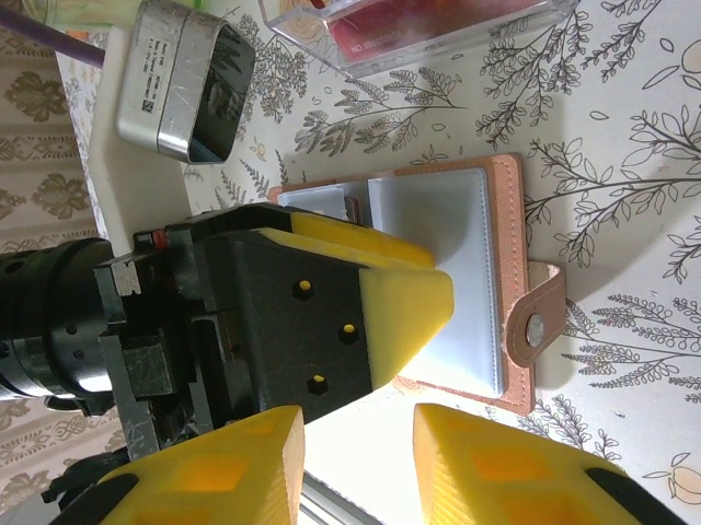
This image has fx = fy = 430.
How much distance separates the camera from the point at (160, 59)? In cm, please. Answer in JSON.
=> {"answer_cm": 11.9}
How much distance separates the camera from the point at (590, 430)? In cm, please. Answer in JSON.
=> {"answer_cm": 16.1}
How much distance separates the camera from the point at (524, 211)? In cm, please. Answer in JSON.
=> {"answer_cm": 15.5}
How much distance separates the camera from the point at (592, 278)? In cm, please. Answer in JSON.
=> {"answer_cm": 14.9}
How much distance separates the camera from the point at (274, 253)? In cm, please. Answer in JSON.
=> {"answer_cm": 11.5}
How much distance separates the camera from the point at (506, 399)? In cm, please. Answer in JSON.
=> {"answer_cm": 17.4}
